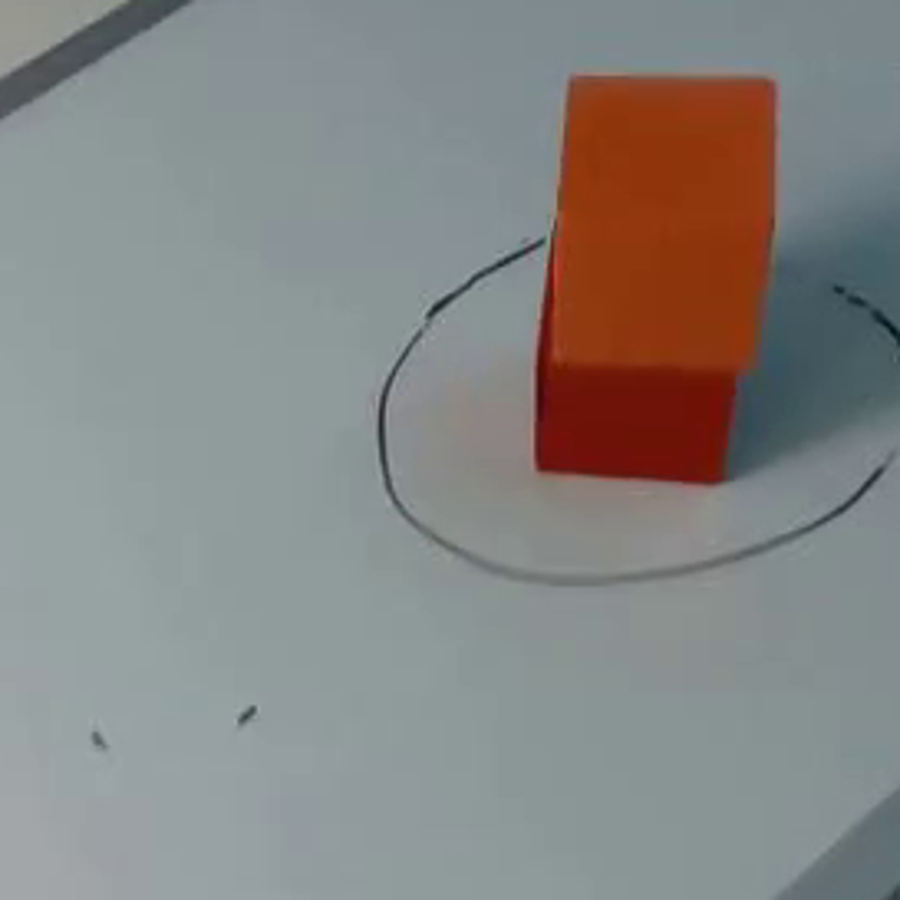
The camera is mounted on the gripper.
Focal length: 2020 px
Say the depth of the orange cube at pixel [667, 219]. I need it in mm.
The depth is 473 mm.
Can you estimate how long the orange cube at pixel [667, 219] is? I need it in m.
It measures roughly 0.106 m.
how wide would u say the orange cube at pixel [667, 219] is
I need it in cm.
The orange cube at pixel [667, 219]: about 5.1 cm.
